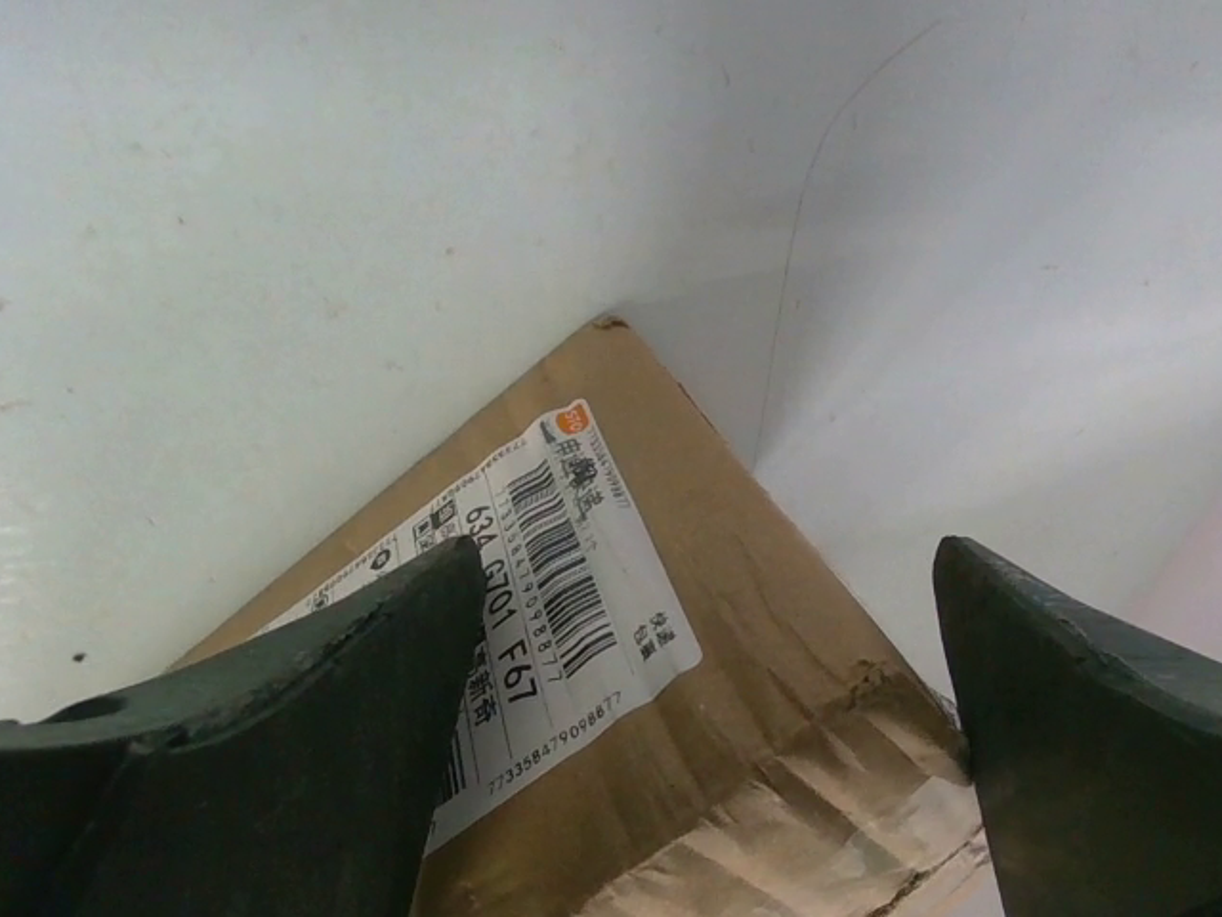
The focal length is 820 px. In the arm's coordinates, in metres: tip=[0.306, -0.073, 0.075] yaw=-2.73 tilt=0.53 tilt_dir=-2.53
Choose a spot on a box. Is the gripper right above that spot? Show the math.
Box: at (760, 793)
Spot straight below the gripper: (704, 558)
Offset right in the picture ≈ -0.016 m (measured parallel to the ground, though from here the point appears right of the landing spot)
Offset up in the picture ≈ 0.008 m (measured parallel to the ground, though from here the point appears below the landing spot)
Picture right, in the arm's axes = (cos(yaw), sin(yaw)) = (cos(-2.73), sin(-2.73)) = (-0.916, -0.400)
Picture up, in the arm's axes = (-sin(yaw), cos(yaw)) = (0.400, -0.916)
Move = offset right * picture right + offset up * picture up = -0.016 * (-0.916, -0.400) + 0.008 * (0.400, -0.916) = (0.018, -0.001) m
Target = tip + move = (0.306, -0.073) + (0.018, -0.001) = (0.324, -0.074) m
Length of the move = sqrt(0.018^2 + (-0.001)^2) = 0.018 m
Lined up (within 0.02 m)? 0.018 < 0.02, so yes
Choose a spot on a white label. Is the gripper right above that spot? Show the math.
White label: at (585, 648)
Spot straight below the gripper: (704, 558)
Offset right in the picture ≈ -0.027 m
Offset up in the picture ≈ 0.004 m
Picture right, in the arm's axes = (cos(yaw), sin(yaw)) = (cos(-2.73), sin(-2.73)) = (-0.916, -0.400)
Picture up, in the arm's axes = (-sin(yaw), cos(yaw)) = (0.400, -0.916)
Move = offset right * picture right + offset up * picture up = -0.027 * (-0.916, -0.400) + 0.004 * (0.400, -0.916) = (0.026, 0.007) m
Target = tip + move = (0.306, -0.073) + (0.026, 0.007) = (0.332, -0.066) m
Length of the move = sqrt(0.026^2 + 0.007^2) = 0.027 m
Lined up (within 0.02 m)? 0.027 >= 0.02, so no
